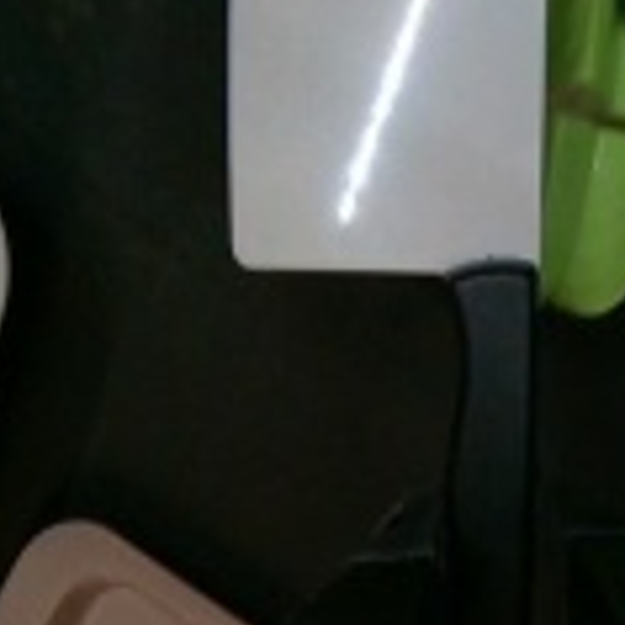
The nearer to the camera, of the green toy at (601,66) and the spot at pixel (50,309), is the green toy at (601,66).
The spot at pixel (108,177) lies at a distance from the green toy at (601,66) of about 12 cm.
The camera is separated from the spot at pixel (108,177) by 21 cm.
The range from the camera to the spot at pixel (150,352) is 22 cm.
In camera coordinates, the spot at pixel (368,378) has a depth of 21 cm.
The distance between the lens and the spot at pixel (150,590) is 21 cm.
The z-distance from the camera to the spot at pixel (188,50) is 21 cm.
